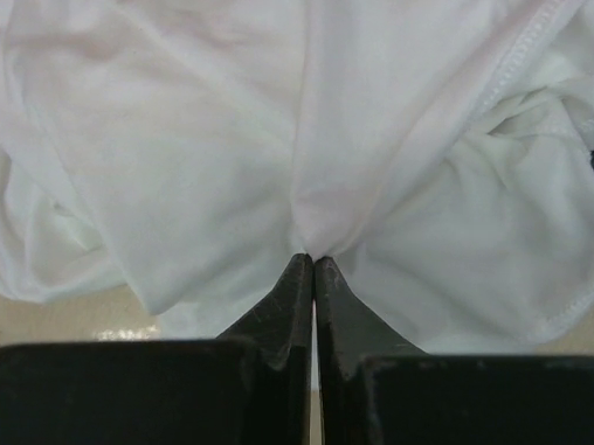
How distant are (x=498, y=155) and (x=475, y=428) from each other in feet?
0.46

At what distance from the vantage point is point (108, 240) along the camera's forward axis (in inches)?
6.09

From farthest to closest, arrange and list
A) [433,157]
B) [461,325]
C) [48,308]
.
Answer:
[48,308]
[461,325]
[433,157]

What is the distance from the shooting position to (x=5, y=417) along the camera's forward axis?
0.03 m

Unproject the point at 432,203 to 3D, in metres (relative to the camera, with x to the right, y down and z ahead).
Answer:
(0.047, -0.007, 0.159)

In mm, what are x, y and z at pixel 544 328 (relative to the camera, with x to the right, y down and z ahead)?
(88, 38, 160)

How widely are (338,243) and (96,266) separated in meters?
0.10

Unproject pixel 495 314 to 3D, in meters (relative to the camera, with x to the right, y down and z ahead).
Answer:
(0.072, 0.034, 0.165)

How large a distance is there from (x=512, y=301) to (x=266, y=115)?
109 mm

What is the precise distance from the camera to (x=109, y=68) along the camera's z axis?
15.6cm

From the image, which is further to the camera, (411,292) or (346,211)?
(411,292)

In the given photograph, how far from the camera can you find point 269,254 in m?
0.17

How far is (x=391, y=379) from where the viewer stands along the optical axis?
32mm

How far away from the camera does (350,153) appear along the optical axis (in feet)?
0.48

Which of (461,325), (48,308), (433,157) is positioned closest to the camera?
(433,157)

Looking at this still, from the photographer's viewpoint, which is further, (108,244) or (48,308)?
(48,308)

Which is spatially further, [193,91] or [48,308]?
[48,308]

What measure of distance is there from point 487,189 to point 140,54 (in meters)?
0.13

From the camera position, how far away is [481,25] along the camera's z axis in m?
0.14

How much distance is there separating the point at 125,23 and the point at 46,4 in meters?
0.04

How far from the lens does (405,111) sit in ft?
0.48

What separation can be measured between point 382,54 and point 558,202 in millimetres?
77

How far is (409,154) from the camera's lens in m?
0.14
